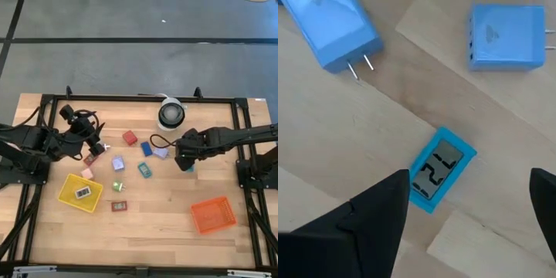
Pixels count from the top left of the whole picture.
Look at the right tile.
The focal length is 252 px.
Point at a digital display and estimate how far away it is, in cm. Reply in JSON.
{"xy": [440, 168], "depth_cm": 19.9}
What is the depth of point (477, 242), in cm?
22.0
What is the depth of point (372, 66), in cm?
20.0
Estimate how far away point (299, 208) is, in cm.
20.0
